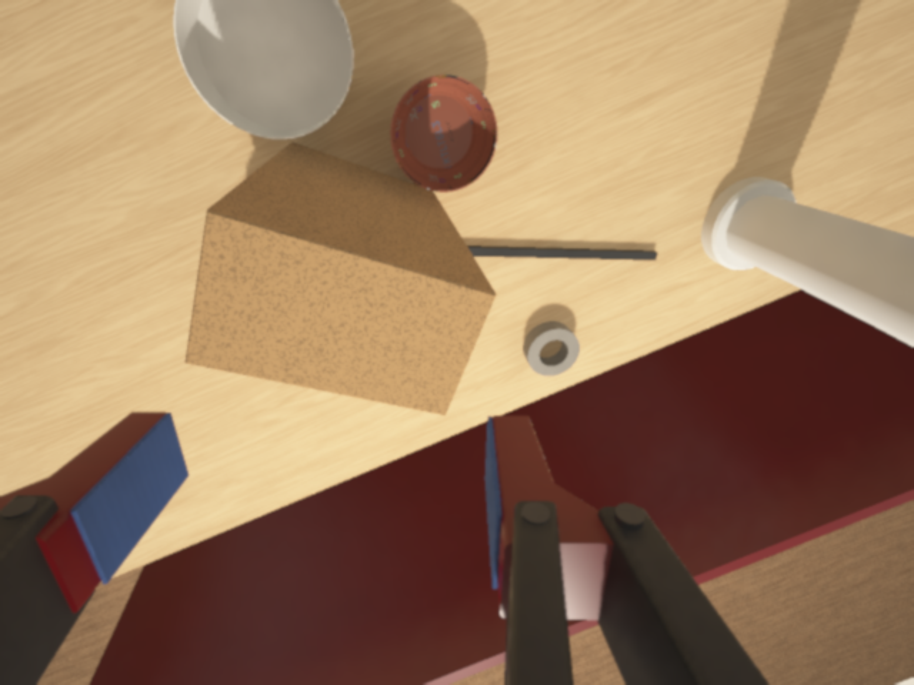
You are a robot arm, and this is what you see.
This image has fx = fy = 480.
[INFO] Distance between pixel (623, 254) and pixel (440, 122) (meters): 0.219
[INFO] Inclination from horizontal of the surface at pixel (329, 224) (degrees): 90
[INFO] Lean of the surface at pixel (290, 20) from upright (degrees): 90
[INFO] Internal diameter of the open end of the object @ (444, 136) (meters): 0.081
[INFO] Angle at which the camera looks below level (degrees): 60
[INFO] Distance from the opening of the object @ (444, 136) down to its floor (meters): 0.034
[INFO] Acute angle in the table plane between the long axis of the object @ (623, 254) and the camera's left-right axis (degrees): 4
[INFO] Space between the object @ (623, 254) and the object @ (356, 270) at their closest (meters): 0.026
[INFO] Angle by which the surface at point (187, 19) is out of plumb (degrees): 1
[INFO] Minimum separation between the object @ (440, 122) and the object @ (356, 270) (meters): 0.005
